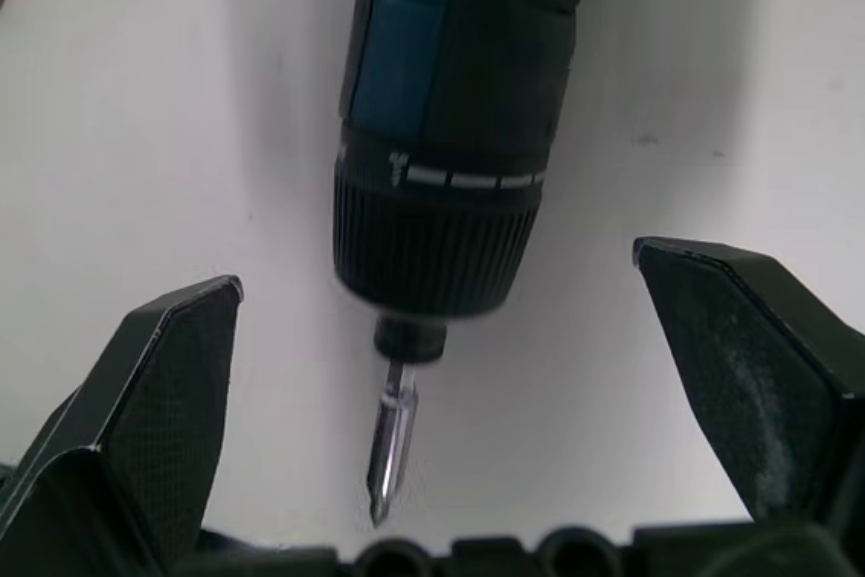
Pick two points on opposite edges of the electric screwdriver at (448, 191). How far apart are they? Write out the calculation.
True span ≈ 3.8 cm
Endpoints: (334, 174), (539, 205)
Apparent span = √((539 - 334)² + (205 - 174)²) = 207 px
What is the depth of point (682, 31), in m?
0.107
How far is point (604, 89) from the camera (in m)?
0.114
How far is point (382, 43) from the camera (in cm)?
10.1
